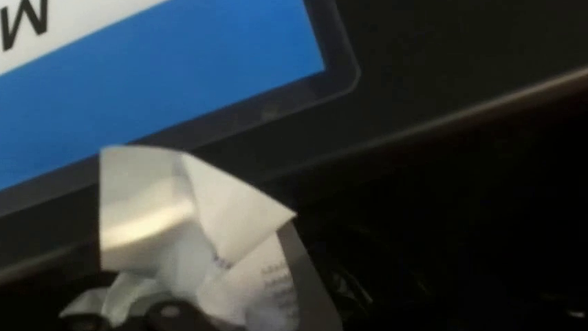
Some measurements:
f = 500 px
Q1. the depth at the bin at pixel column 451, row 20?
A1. ~114 mm

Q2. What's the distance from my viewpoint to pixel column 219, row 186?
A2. ~113 mm

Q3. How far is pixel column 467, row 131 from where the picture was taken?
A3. ~110 mm

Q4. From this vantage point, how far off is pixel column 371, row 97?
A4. ~112 mm

